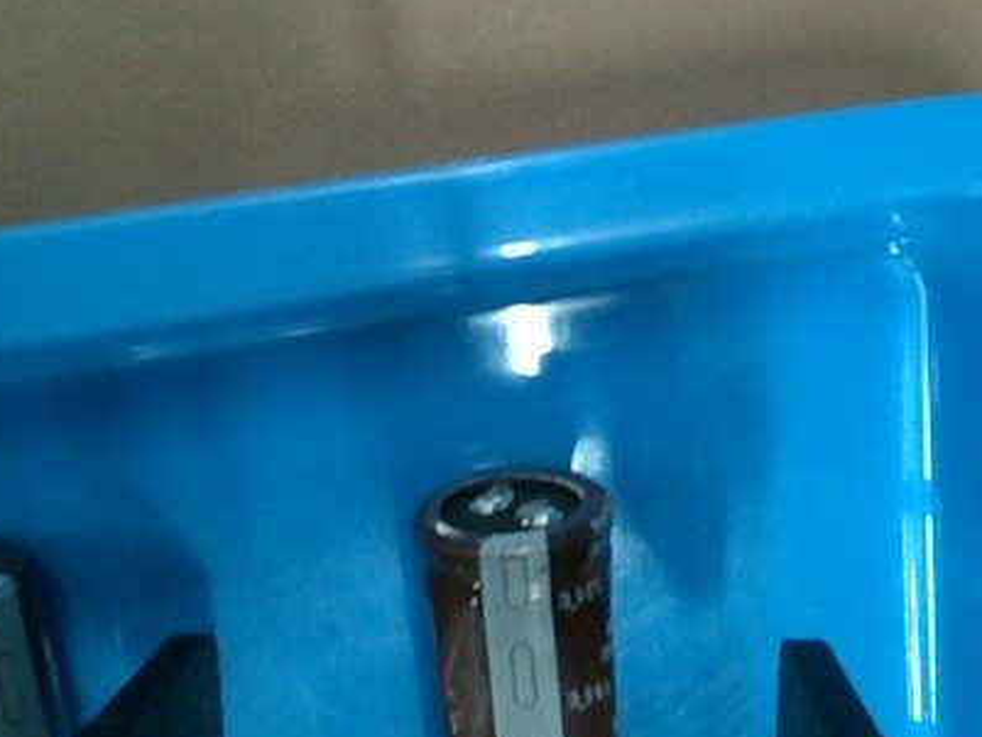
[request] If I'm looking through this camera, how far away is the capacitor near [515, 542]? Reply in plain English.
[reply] The capacitor near [515, 542] lies at roughly 130 millimetres from the camera.
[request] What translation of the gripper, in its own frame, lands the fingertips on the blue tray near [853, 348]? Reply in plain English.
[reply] Seen from the gripper's frame, the fingertips reach the blue tray by moving 61 millimetres right, 59 millimetres up and 5 millimetres forward.
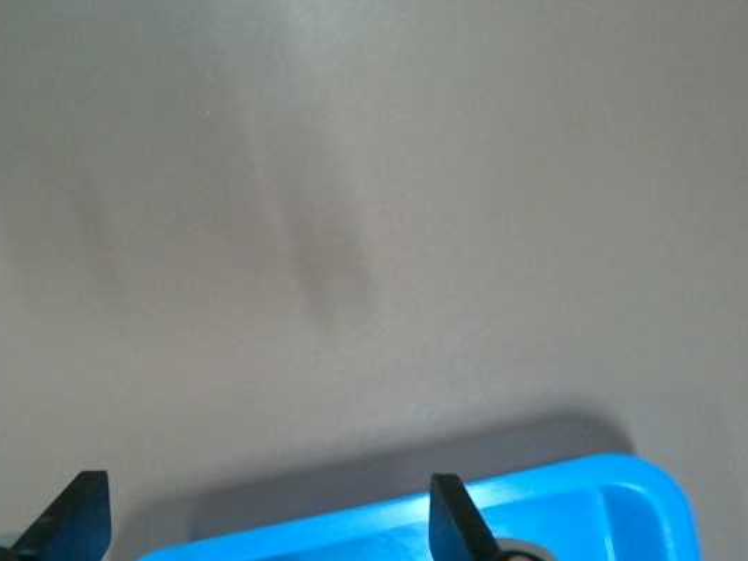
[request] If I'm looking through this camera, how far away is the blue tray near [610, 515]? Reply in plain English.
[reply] The blue tray lies at roughly 260 millimetres from the camera.
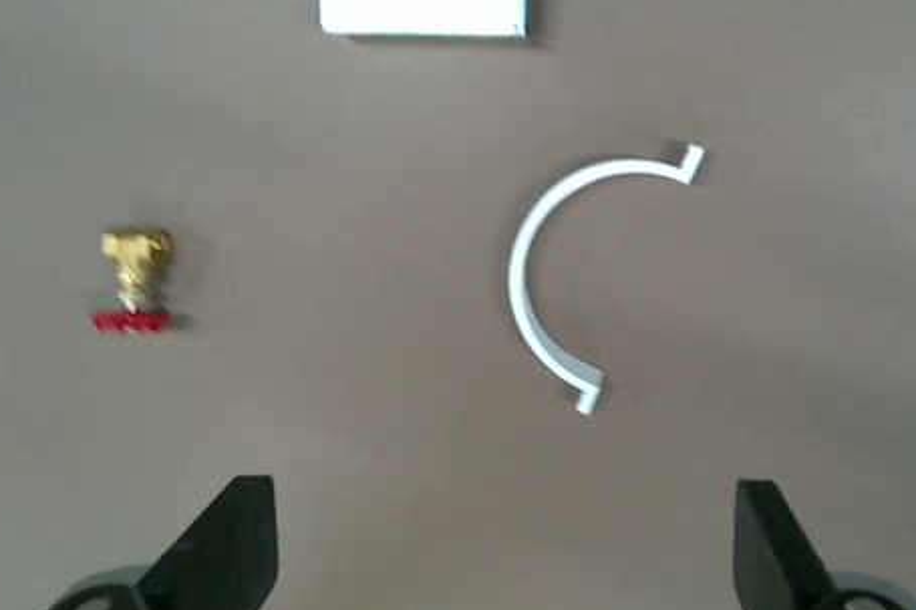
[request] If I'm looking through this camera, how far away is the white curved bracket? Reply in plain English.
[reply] The white curved bracket lies at roughly 545 millimetres from the camera.
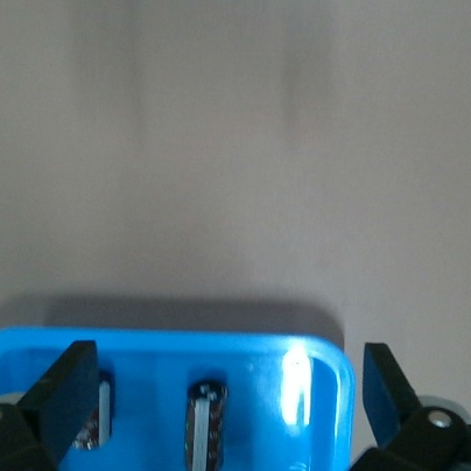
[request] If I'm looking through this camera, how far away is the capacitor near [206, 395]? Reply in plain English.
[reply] The capacitor near [206, 395] lies at roughly 317 millimetres from the camera.
